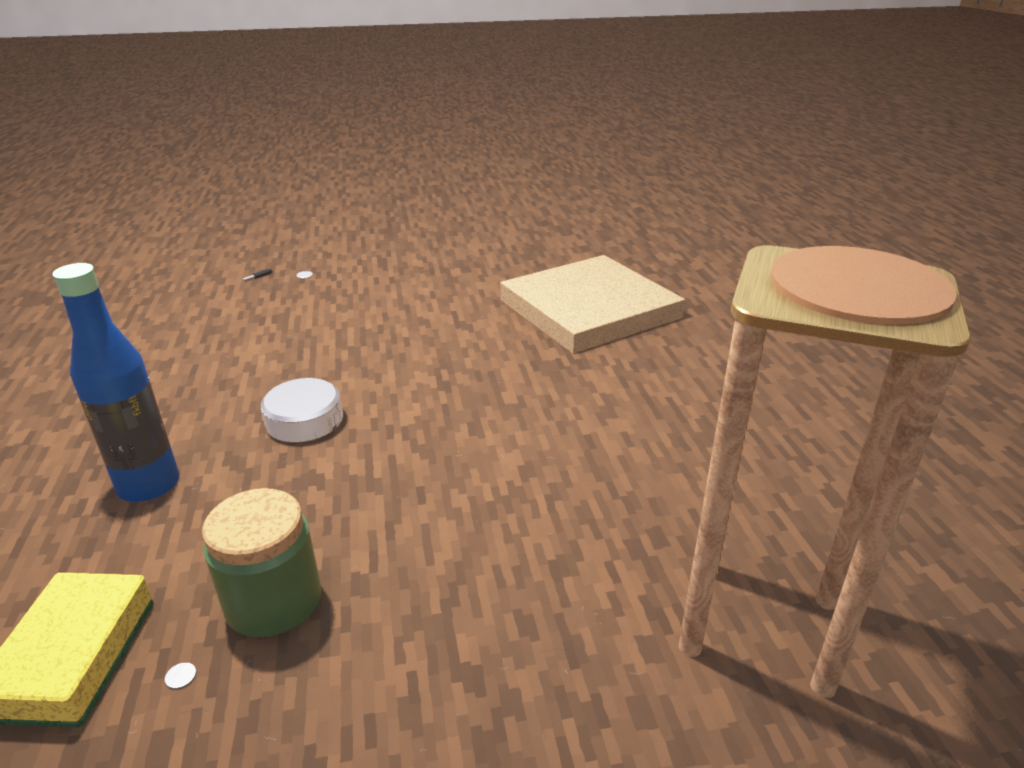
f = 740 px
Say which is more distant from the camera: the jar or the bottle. the bottle
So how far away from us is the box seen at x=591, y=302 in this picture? around 101.3 cm
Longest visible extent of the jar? around 11.3 cm
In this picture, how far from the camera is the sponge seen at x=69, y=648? around 53.7 cm
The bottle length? around 23.5 cm
